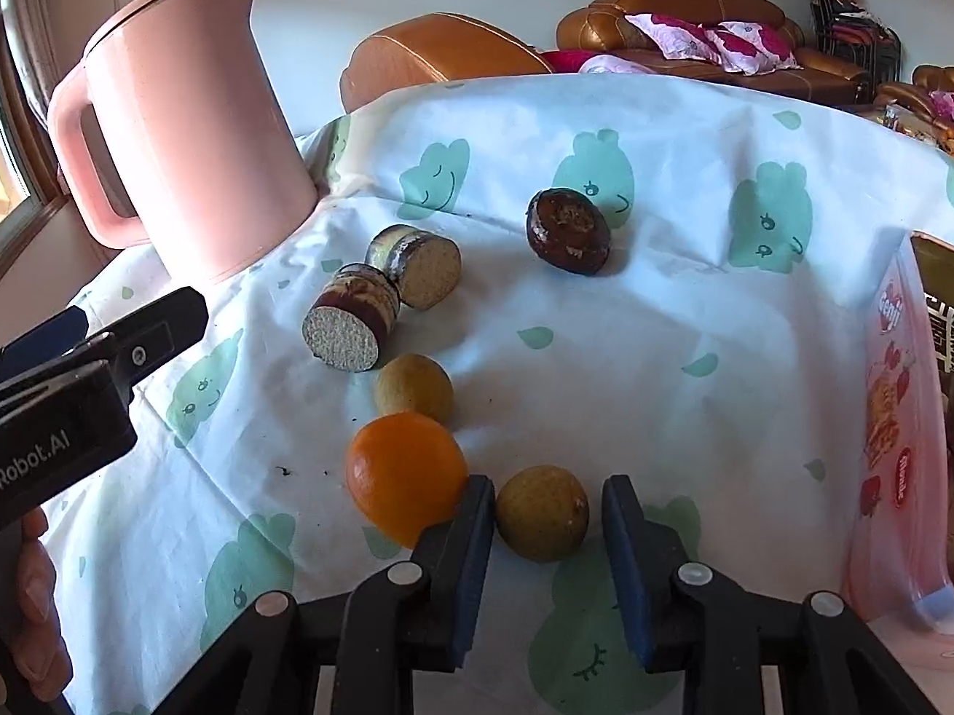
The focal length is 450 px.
In a mirror-image copy of the picture, is the dark brown fruit at (566,231) farther left than the orange at (405,477)?
yes
If this image loads line by line from the bottom up, which of the orange at (405,477) or the dark brown fruit at (566,231) appears on screen first?
the orange
If the dark brown fruit at (566,231) were shoved straight toward the orange at (405,477), which way would it slide in the camera's view, left or right?
left
To bring the pink tin box at (896,455) to the middle of the view, should the image content be dragged left or right?
left
Imagine walking toward the camera from a point far beyond both objects along its line of sight. Which would you reach second, the dark brown fruit at (566,231) or the orange at (405,477)?
the orange
Suppose a leash fixed at the camera lets a toy go as far as the small brown-yellow round fruit at (543,513) at most. Could the toy get to the dark brown fruit at (566,231)?
no
